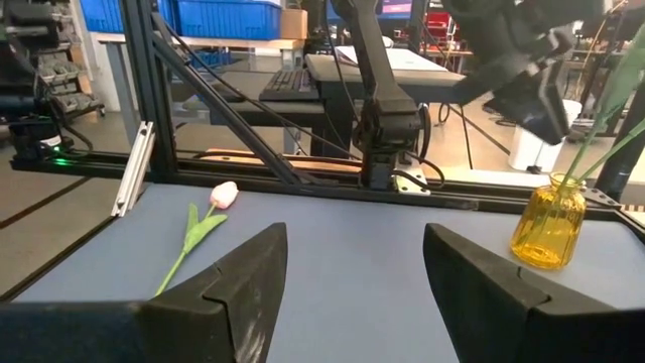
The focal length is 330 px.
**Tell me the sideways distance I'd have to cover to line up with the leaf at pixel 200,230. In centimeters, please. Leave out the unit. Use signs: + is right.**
-17.1

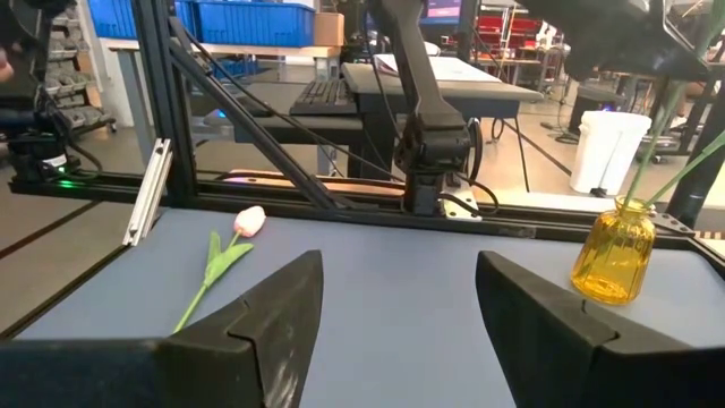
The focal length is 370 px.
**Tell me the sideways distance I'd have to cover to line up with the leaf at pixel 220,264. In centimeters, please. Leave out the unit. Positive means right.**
-17.4

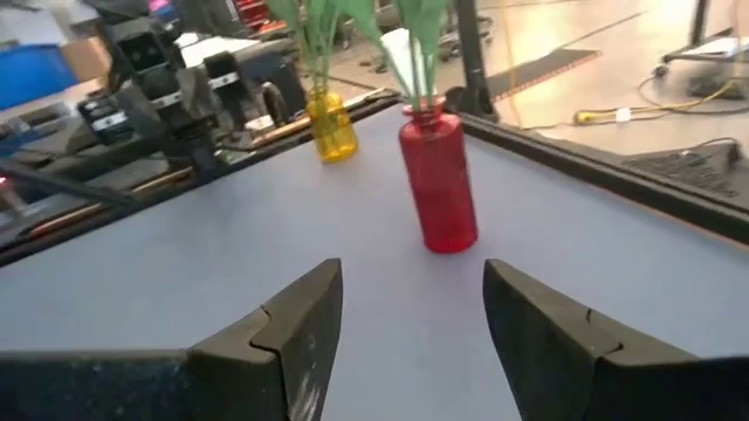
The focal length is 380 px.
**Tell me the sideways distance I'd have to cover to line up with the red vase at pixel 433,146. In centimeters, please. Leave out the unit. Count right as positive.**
+3.0

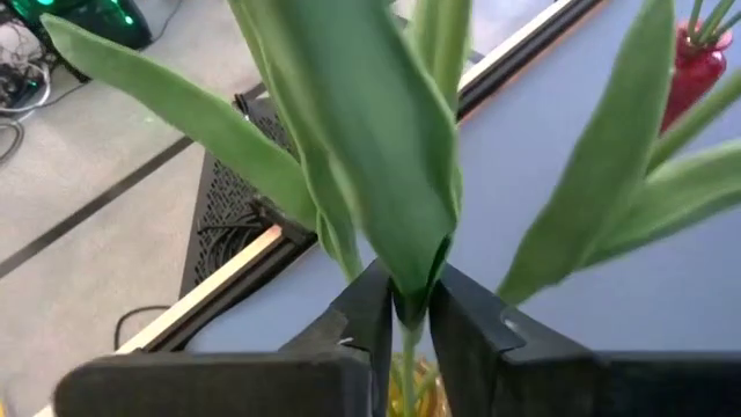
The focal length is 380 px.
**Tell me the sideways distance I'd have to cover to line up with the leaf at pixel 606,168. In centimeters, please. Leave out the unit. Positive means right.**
+3.9

